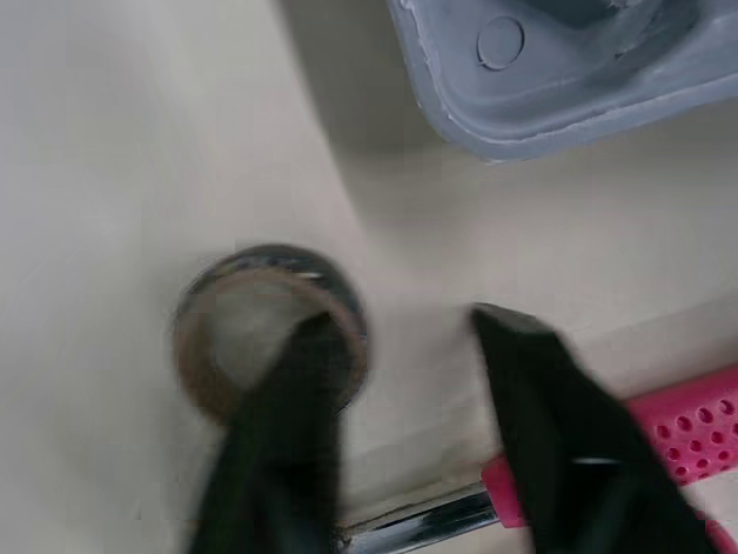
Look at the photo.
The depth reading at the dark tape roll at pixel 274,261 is 0.08m.
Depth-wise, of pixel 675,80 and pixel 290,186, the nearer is pixel 675,80.
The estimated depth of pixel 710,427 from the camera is 0.10m.
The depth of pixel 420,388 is 0.11m.
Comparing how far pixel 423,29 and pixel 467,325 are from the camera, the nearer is pixel 423,29.
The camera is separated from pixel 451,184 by 0.09m.
